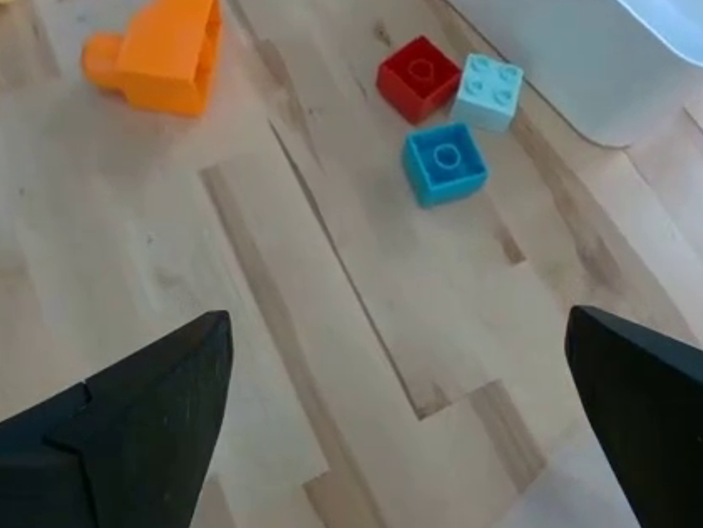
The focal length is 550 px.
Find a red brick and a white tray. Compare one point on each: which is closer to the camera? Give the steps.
Red brick: pixel (417, 77), depth: about 28.9 cm
White tray: pixel (615, 72), depth: about 26.1 cm
Depths: 26.1 < 28.9
Closer: white tray
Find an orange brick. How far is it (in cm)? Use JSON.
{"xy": [159, 49], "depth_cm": 26.0}
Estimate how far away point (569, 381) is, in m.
0.256
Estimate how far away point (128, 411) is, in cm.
6.7
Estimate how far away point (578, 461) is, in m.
0.243
